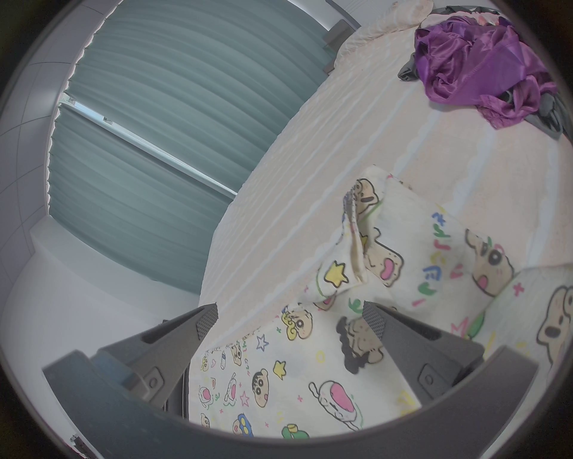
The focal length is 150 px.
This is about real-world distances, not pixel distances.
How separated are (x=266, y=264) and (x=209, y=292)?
408 mm

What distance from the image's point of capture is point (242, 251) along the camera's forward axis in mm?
423

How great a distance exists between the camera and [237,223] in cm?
62.7

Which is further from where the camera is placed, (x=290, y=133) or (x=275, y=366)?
(x=290, y=133)

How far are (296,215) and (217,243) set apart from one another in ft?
2.31

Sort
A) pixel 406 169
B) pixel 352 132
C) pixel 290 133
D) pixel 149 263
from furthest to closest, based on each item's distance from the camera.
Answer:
pixel 149 263 → pixel 290 133 → pixel 352 132 → pixel 406 169

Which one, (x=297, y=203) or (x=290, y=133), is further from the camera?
(x=290, y=133)

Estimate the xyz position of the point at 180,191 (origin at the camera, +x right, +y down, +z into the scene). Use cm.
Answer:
(-98.8, -35.2, 124.2)

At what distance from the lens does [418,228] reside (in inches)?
2.92

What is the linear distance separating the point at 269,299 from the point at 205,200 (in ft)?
4.61

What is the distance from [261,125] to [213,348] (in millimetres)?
1422

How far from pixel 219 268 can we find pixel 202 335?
1.794 ft

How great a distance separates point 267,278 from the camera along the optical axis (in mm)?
259

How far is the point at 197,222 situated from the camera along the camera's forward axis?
1.46m

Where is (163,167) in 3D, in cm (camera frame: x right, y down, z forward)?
(-107.9, -54.9, 107.5)

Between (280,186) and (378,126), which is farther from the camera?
(280,186)

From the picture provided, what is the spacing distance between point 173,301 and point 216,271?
71.95 inches

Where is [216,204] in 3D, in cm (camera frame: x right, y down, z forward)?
(-67.9, -24.4, 140.6)

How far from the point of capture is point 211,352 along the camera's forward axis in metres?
0.28

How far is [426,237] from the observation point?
0.07m

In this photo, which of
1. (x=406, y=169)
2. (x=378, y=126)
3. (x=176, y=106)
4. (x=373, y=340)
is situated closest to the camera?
(x=373, y=340)

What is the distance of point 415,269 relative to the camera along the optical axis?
6.8 centimetres

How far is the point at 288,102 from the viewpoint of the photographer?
1074 millimetres
